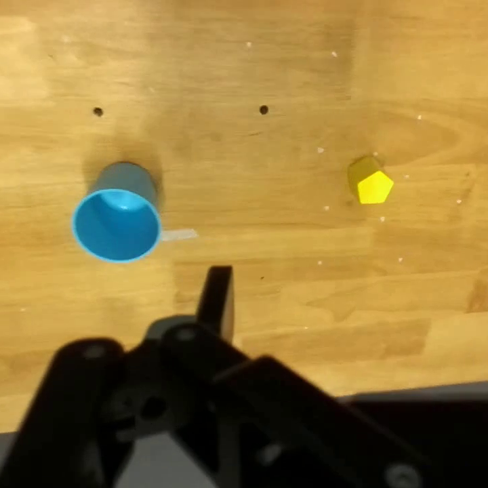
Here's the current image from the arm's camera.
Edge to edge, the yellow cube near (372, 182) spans 41 millimetres.
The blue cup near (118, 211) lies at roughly 529 millimetres from the camera.
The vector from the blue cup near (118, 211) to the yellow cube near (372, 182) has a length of 274 millimetres.
